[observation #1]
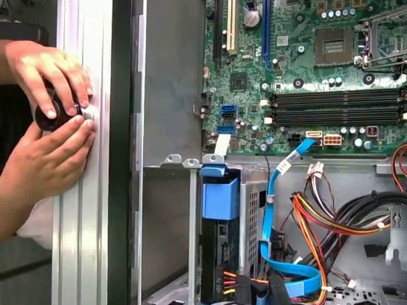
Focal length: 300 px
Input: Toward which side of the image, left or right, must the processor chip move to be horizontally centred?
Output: left
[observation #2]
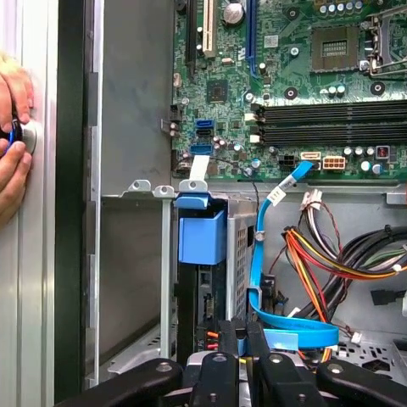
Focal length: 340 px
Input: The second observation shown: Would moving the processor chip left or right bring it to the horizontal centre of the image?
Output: left
